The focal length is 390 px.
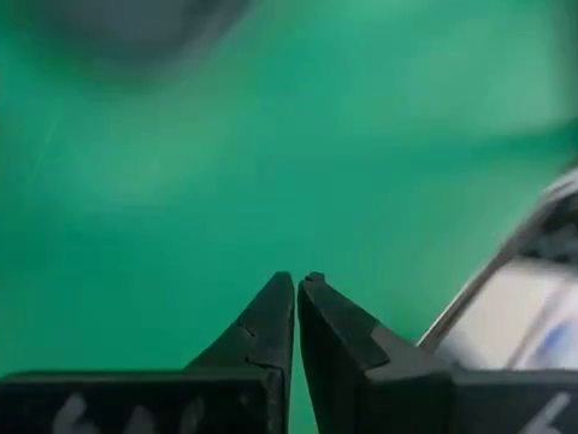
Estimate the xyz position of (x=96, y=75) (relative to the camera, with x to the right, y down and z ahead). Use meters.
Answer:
(-0.107, -0.079, 0.209)

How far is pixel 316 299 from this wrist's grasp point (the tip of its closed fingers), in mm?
24

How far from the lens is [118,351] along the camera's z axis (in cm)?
22.4

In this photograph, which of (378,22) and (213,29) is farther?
(378,22)

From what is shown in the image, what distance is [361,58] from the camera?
34.9cm

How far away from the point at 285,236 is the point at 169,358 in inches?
4.75

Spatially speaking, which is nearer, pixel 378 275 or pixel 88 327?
pixel 88 327

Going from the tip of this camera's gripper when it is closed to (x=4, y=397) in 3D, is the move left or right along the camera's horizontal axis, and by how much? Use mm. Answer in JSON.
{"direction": "left", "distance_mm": 26}

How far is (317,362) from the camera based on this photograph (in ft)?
0.27

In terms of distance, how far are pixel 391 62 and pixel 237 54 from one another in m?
0.17

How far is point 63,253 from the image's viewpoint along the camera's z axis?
0.664 feet

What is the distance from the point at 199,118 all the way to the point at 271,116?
60 mm

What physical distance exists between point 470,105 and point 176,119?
35.9 centimetres

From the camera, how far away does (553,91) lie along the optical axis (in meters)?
0.51

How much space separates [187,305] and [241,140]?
4.66 inches

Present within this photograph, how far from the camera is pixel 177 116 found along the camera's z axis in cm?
24.1

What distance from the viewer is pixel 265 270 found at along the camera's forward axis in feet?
0.95

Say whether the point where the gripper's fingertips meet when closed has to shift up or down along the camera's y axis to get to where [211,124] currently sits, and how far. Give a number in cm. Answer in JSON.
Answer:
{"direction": "up", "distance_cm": 8.1}

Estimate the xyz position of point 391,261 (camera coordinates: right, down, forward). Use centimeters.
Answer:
(10.0, 4.3, 38.9)

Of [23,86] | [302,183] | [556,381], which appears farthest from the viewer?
[302,183]

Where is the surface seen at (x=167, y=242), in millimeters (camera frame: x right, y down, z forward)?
(-77, 16, 241)

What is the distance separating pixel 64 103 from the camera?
20.0 cm

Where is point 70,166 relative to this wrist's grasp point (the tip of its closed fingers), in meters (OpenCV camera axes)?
(-0.121, -0.047, 0.093)

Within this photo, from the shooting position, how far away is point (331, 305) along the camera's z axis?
0.273ft

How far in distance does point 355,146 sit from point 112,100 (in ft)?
0.68

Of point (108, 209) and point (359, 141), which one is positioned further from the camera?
point (359, 141)

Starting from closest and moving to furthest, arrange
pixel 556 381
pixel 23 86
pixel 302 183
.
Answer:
pixel 556 381 < pixel 23 86 < pixel 302 183
